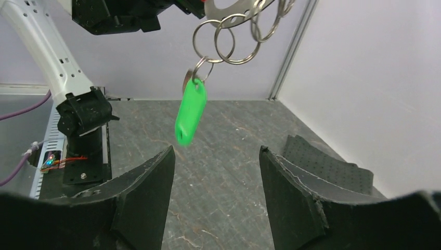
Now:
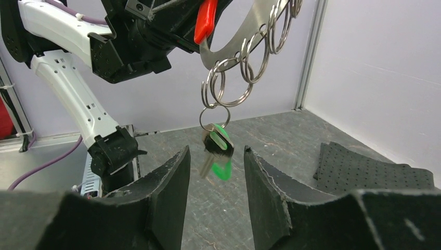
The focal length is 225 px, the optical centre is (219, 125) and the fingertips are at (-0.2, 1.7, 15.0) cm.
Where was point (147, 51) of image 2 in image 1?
[138, 6]
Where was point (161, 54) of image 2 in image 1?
[153, 12]
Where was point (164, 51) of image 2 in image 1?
[155, 9]
